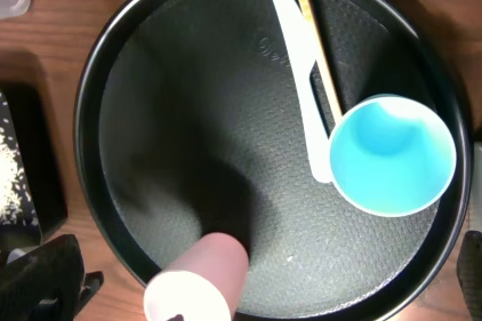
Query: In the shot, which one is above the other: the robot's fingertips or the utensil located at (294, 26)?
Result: The utensil located at (294, 26)
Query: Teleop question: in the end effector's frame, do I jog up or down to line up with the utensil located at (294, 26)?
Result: Up
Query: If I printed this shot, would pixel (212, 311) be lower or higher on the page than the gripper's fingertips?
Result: Lower
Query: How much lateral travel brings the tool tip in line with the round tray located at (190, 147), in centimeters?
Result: Left 7.8 centimeters
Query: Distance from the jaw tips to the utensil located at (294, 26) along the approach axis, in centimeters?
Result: Around 23.4 centimeters
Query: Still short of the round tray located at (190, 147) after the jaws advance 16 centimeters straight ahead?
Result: Yes
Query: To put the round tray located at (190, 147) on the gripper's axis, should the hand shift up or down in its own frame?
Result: Down
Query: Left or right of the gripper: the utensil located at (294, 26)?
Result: Right
